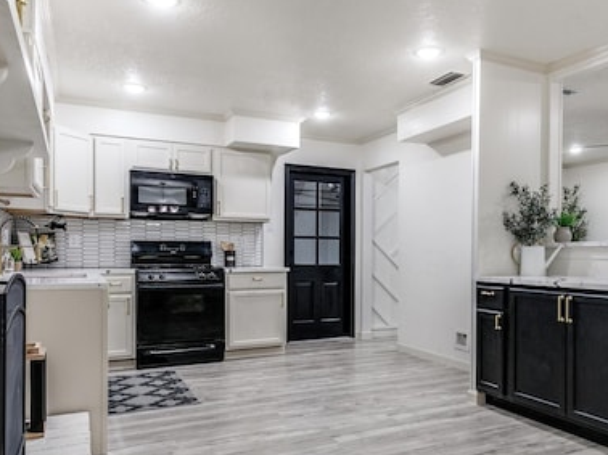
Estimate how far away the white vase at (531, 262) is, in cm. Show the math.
Opposite edges: (533, 245), (533, 276)
True size ≈ 23.1 cm
Size in pixels = 276 - 245 = 31 px
Focal length ≈ 530 px
Depth = focal length * true size / size in pixels = 530 * 23.1 / 31 = 394.9 cm
